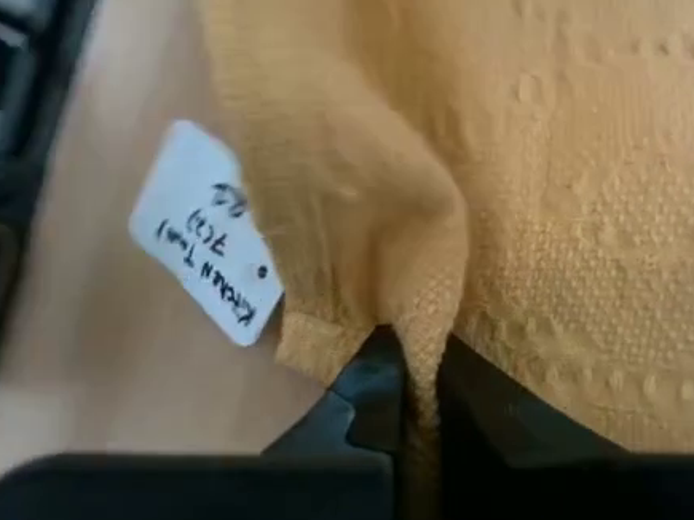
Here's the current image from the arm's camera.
* **estimated depth of the spot at (457,115):** 12.0 centimeters
* **the spot at (144,40) or the spot at (471,310) farther away:** the spot at (144,40)
* **line length the spot at (187,69) to the spot at (471,310):** 9.7 centimeters
* **range the spot at (257,386) to the spot at (603,265):** 8.5 centimeters
* **farther item, the spot at (187,69) vs the spot at (603,265):** the spot at (187,69)
